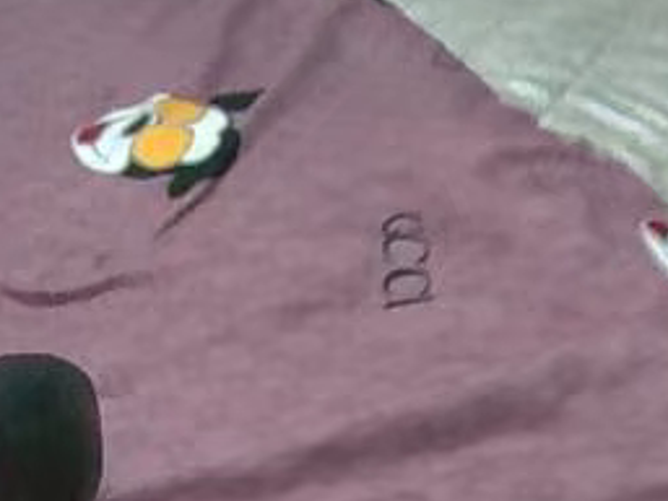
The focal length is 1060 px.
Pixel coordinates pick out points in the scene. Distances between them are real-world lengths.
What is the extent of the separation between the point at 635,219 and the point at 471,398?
18.1 cm

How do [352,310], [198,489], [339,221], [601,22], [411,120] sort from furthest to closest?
[601,22], [411,120], [339,221], [352,310], [198,489]

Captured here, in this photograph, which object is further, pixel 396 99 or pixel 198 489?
pixel 396 99

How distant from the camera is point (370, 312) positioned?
457 millimetres

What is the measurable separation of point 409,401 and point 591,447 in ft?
0.224

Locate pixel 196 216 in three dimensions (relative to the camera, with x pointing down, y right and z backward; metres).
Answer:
(-0.017, -0.071, -0.553)

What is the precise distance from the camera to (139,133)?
0.634 meters

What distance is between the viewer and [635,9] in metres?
0.875

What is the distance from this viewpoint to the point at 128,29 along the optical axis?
77.2 cm

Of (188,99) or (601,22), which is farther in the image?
(601,22)

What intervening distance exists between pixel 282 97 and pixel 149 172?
11.2 cm

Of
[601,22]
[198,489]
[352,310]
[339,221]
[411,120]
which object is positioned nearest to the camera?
[198,489]

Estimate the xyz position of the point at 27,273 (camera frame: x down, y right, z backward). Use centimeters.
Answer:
(1.2, -14.8, -51.3)

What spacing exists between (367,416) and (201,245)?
0.175 metres

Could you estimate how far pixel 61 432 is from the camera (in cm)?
9.4

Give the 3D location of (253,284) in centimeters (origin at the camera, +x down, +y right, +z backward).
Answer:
(1.6, -3.7, -48.6)

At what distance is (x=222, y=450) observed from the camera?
0.374 meters

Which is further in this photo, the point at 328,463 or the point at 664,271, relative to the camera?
the point at 664,271

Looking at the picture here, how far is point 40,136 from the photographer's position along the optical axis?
0.641 meters

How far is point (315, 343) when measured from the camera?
1.433 feet

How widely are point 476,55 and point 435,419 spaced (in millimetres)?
465

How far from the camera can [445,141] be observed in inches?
23.75

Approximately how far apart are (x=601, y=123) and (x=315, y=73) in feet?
0.613
